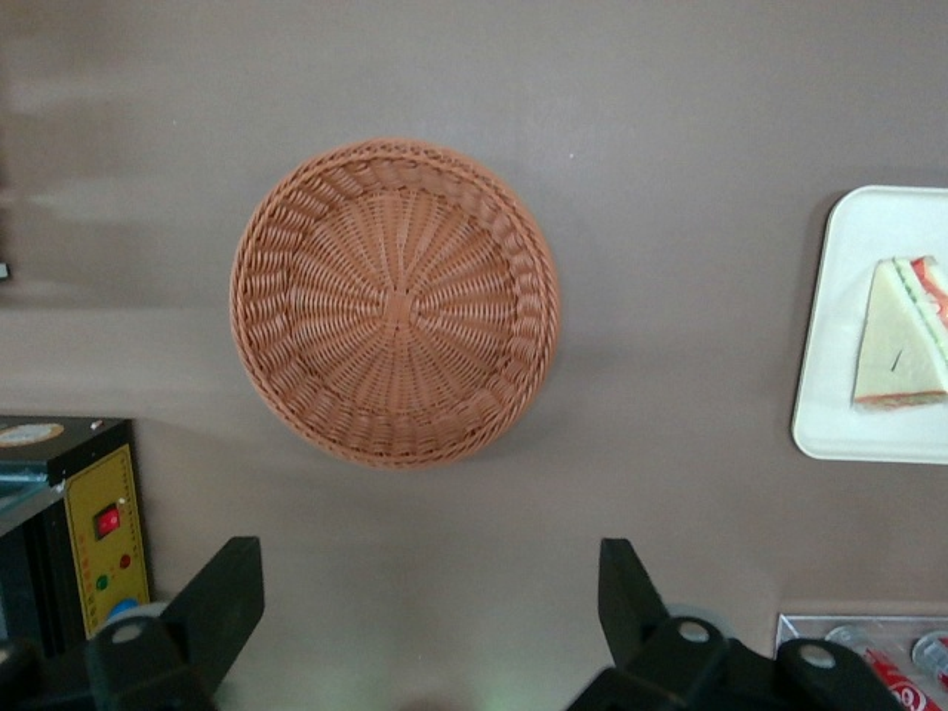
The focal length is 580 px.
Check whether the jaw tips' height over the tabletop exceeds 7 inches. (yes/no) Yes.
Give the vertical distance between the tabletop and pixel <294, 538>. 0.0 inches.
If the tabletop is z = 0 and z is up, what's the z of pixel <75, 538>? 4.3 inches.
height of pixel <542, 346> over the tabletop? 2.2 inches.
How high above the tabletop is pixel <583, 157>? 0.0 inches.
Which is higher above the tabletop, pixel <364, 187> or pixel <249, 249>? Pixel <249, 249>.
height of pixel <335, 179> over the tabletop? 1.5 inches.
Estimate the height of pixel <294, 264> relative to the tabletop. 0.6 inches.
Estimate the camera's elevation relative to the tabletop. 22.0 inches.
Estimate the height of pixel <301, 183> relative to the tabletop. 2.0 inches.
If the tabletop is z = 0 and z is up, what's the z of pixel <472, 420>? 1.4 inches.
